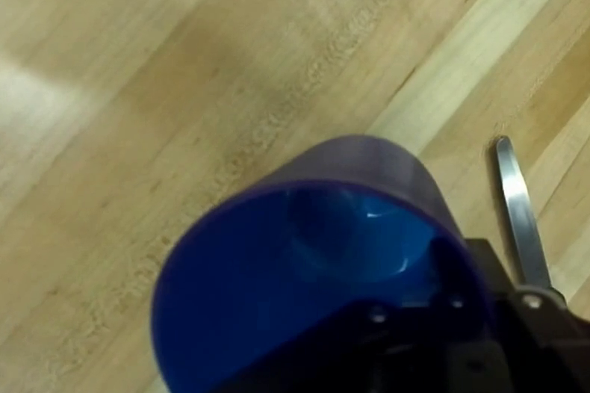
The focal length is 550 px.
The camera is 214 mm above the work surface.
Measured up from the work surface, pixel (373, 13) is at 0 mm.
